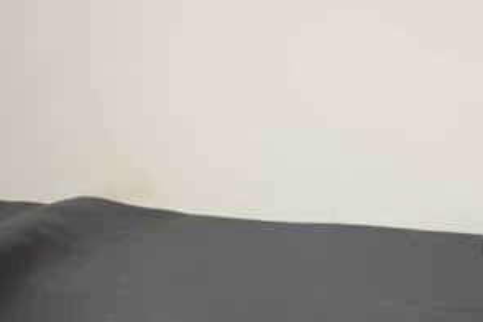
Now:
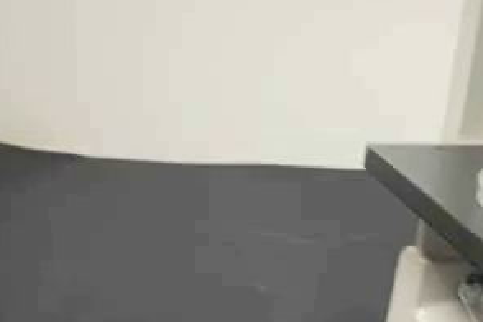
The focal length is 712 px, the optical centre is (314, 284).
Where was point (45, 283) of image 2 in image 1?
out of view
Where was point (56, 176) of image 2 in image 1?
[160, 234]
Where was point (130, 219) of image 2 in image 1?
[230, 278]
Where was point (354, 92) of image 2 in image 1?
[442, 160]
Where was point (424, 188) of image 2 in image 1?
out of view
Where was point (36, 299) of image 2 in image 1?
out of view
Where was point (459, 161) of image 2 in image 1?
out of view
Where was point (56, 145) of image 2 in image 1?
[159, 203]
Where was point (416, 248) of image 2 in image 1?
out of view
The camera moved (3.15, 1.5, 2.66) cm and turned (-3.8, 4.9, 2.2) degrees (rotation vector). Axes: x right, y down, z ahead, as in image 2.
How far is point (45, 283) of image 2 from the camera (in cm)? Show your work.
Same point in image 1: out of view, so can't triangulate
Depth ≈ 60.6 cm
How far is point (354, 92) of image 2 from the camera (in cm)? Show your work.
Same point in image 1: (442, 160)
Lens distortion: small
With the camera's turn undone = (442, 160) rotated by (3.8, -4.9, -2.2) degrees = (376, 109)
Disparity in x = 376 - 354 = 22 px
Pixels from centre = 376 - 314 = 62 px
Depth = (focal length · move right - pixels from centre · move ahead) / disparity = (712 · 3.15 - 62 · 2.66) / 22 = (2242.8 - 164.92) / 22 = 2077.88 / 22 = 94.4 cm
